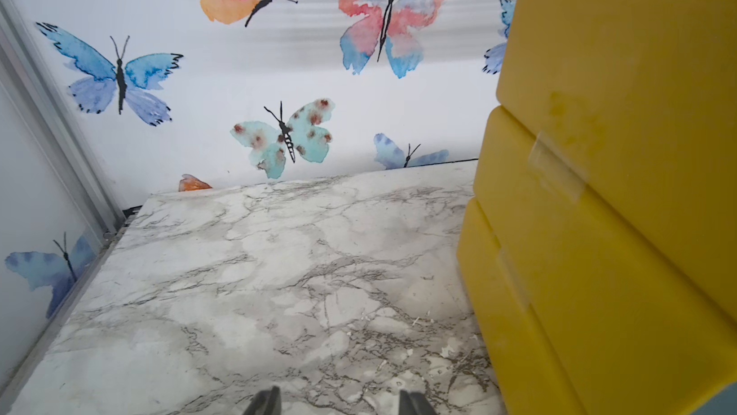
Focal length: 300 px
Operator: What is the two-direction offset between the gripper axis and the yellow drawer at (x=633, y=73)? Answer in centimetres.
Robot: Right: 10.8 cm / up: 8.7 cm.
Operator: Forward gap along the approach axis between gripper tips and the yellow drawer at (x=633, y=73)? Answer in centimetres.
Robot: 6.0 cm.
